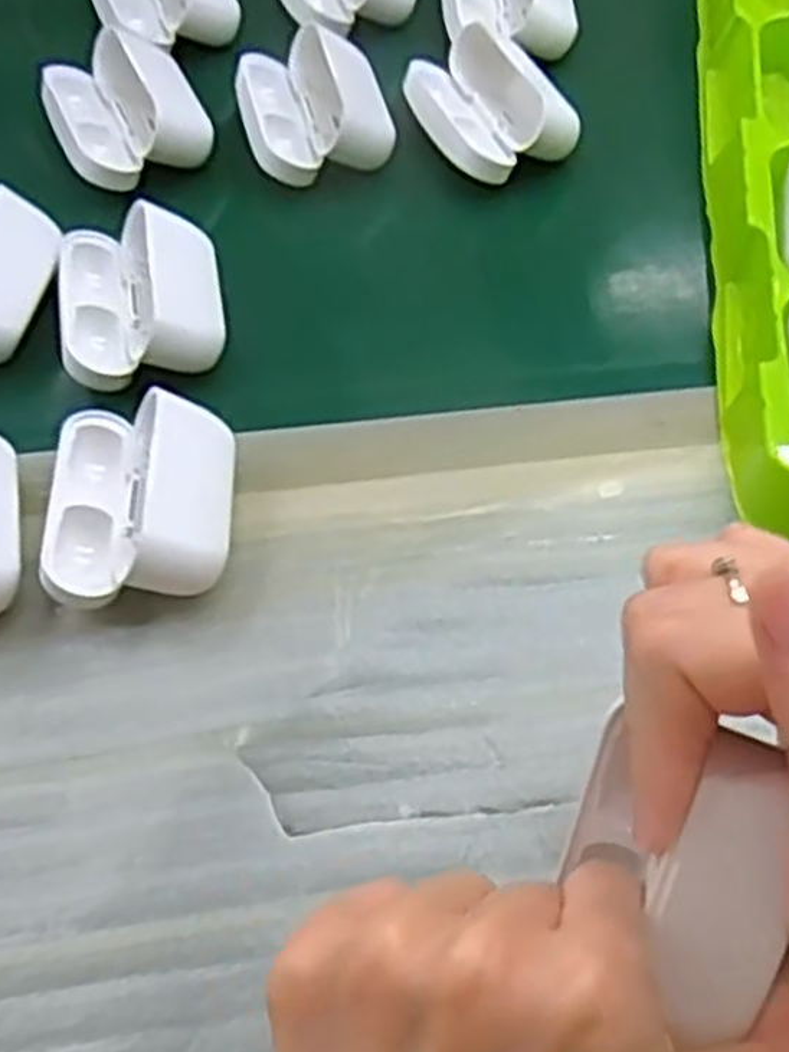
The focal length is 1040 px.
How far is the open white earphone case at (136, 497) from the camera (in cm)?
30.8
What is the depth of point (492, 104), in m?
0.392
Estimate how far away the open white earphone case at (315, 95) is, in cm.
40.1
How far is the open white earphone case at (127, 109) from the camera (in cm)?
39.7
